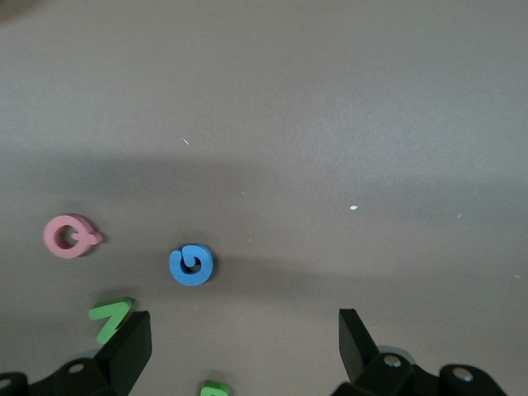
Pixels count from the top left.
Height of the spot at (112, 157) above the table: 0.0 centimetres
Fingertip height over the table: 8.2 centimetres
